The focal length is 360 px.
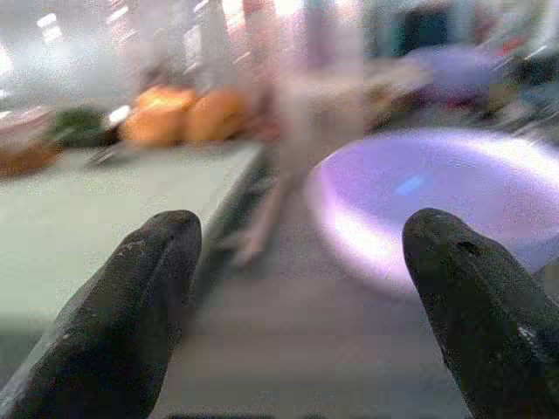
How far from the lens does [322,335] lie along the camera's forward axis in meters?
0.19

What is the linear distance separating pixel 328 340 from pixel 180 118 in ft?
1.18

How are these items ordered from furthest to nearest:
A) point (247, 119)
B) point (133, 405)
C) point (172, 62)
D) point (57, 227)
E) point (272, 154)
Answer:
point (172, 62) → point (247, 119) → point (272, 154) → point (57, 227) → point (133, 405)

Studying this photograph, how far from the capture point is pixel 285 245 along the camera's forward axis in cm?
26.2

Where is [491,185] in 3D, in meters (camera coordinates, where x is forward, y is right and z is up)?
(0.227, 0.134, 0.016)

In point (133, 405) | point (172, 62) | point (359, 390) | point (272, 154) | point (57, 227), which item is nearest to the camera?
point (133, 405)

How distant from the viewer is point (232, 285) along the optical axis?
23.4 cm

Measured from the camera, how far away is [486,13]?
56.1cm

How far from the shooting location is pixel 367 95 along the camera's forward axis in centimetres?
40.3

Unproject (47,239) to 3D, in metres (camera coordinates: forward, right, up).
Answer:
(0.279, -0.184, -0.022)

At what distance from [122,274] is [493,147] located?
0.799 ft

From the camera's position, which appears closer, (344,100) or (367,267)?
(367,267)

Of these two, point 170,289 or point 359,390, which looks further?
point 359,390

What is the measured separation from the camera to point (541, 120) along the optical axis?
0.41 meters

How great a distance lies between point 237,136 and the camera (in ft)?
1.56

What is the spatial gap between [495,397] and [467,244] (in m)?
0.03

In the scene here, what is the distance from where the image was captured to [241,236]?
26.8 cm

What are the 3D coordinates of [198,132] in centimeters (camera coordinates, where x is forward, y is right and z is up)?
(42.8, -10.0, 9.5)

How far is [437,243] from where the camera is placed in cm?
8.1

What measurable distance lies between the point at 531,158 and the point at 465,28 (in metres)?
0.48

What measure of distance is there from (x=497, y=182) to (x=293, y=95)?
0.647ft

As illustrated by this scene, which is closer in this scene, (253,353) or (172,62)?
(253,353)

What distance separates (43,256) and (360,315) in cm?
22.7
